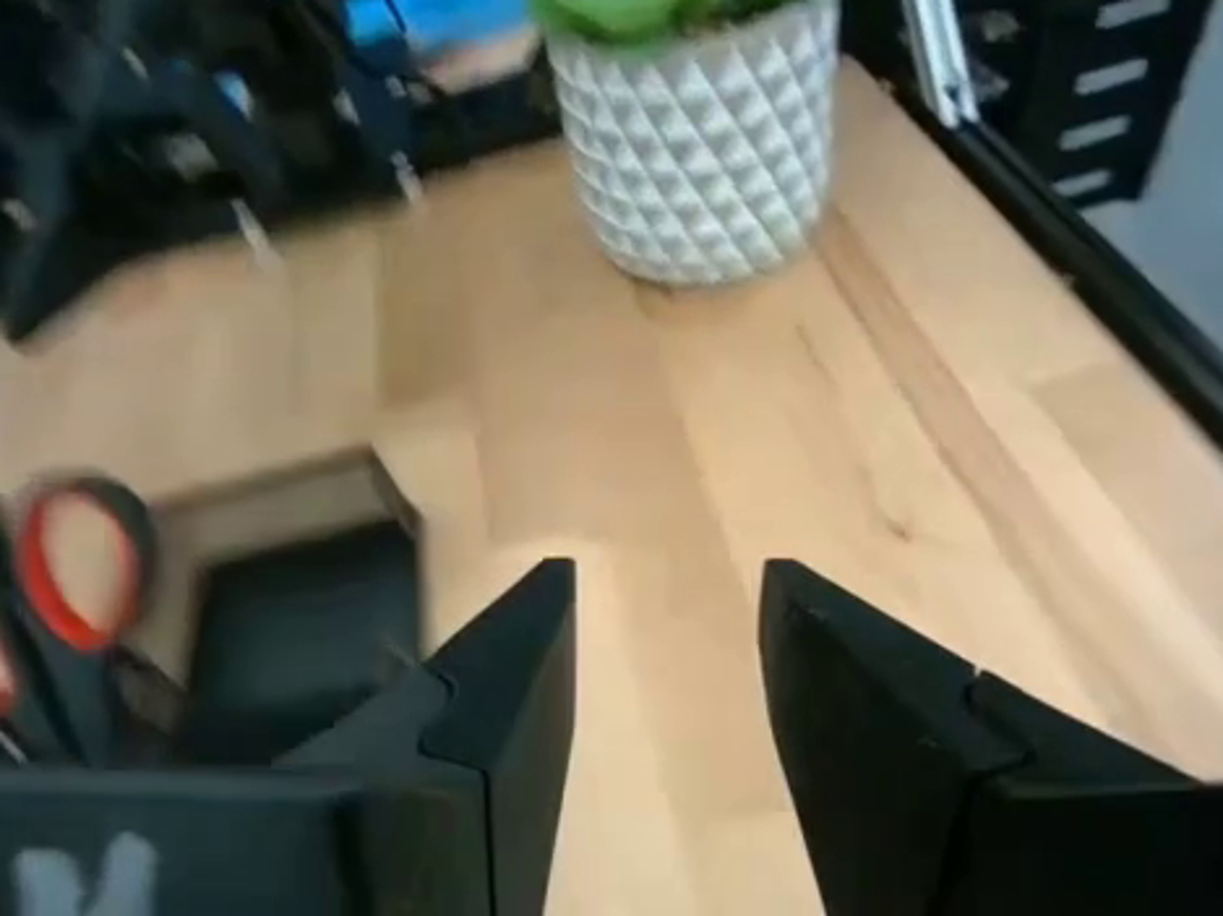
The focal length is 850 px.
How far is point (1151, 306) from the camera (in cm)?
36.5
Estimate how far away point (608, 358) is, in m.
0.417
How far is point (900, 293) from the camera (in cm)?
40.6
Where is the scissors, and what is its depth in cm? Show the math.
Pixel: (56, 711)
Edge pixels: (4, 737), (24, 496)
Span in the image = √((24 − 4)² + (737 − 496)²) = 242 px
Physical span ≈ 6.8 cm
Distance from the camera = focal length × physical span / span in the image = 850 × 6.8 / 242 = 23.9 cm
